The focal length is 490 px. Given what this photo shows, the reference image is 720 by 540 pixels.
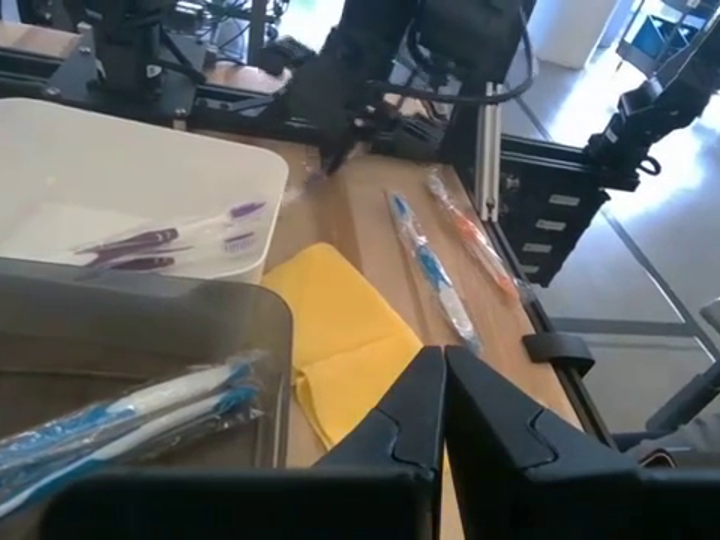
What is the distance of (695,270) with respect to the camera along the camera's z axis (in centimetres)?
218.7

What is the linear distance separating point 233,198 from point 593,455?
33.5 centimetres

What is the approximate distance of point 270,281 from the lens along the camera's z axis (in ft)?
1.249

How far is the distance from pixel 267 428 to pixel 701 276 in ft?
8.247

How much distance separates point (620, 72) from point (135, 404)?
15.251 ft

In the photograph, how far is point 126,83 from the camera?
0.486 meters

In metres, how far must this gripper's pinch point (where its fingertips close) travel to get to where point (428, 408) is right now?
0.037

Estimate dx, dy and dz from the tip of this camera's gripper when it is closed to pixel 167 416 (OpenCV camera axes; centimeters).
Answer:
(-11.7, 5.4, 14.6)

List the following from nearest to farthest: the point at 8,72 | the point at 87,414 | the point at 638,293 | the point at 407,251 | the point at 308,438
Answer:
the point at 87,414 < the point at 308,438 < the point at 407,251 < the point at 8,72 < the point at 638,293

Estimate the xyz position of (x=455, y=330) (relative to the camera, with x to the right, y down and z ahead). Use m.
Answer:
(0.077, 0.049, 0.382)

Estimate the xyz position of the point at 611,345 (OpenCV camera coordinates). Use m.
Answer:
(0.909, 0.274, 1.671)

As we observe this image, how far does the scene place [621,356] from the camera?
1640mm

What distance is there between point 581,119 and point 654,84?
10.184ft

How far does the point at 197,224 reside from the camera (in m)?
0.355

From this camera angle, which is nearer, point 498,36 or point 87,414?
point 87,414

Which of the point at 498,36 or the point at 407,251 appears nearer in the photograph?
the point at 498,36

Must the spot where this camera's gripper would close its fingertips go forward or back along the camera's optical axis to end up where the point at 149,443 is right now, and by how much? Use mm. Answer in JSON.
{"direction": "forward", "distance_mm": 141}

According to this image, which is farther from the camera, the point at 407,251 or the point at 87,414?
the point at 407,251

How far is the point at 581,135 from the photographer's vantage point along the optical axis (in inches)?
122.44

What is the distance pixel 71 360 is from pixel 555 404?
1.050 ft

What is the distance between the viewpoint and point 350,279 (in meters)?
0.389

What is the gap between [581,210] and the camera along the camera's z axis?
65.1cm

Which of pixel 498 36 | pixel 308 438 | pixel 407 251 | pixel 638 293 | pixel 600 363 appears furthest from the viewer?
pixel 638 293

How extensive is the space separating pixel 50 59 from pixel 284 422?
513 mm

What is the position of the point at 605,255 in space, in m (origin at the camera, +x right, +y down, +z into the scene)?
(1.119, -0.065, 2.116)

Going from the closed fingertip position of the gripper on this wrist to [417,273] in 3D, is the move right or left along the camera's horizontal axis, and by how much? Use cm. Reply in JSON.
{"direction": "right", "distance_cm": 3.1}

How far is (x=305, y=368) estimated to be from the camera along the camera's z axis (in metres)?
0.320
